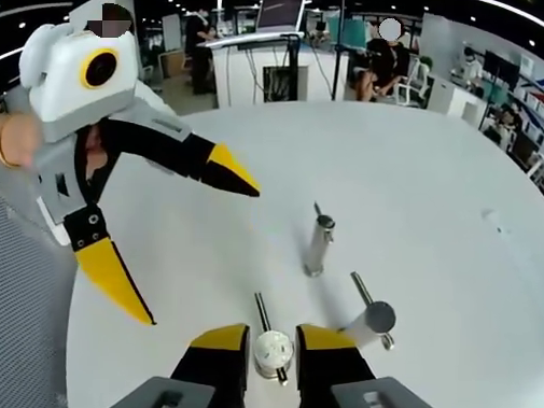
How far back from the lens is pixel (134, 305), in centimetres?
9.6 centimetres

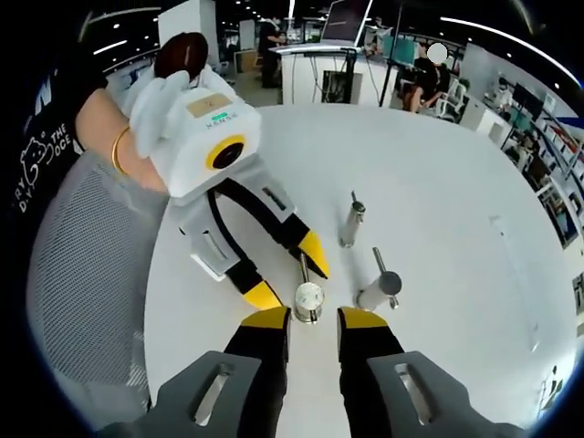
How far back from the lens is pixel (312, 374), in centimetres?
13.6 centimetres

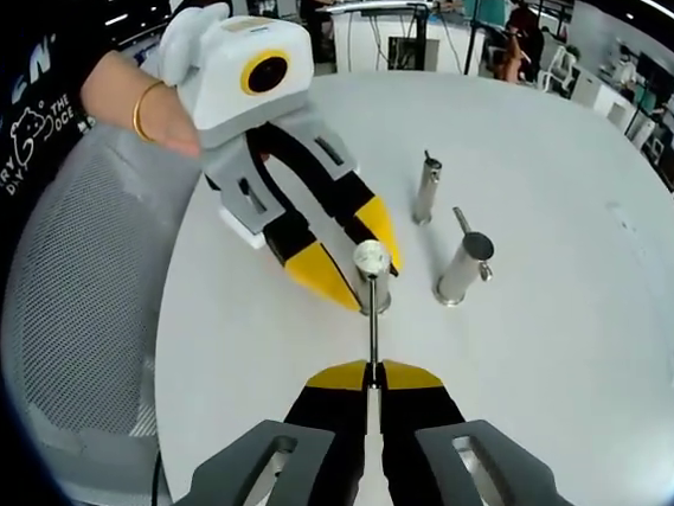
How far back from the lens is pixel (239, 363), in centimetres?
16.3 centimetres

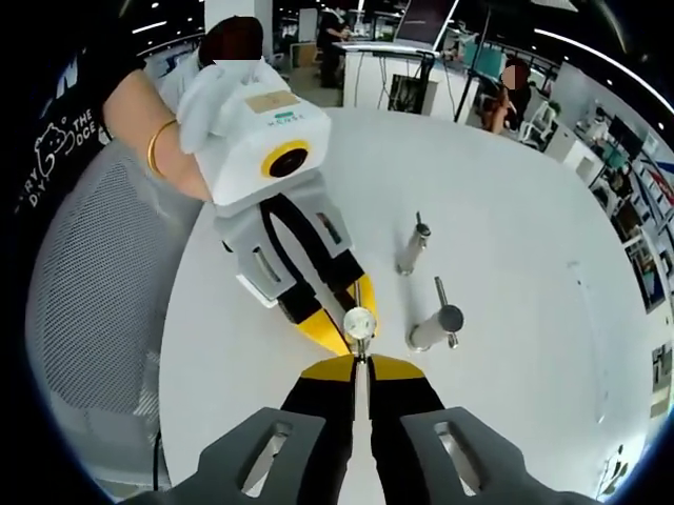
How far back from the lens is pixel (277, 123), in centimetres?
7.8 centimetres

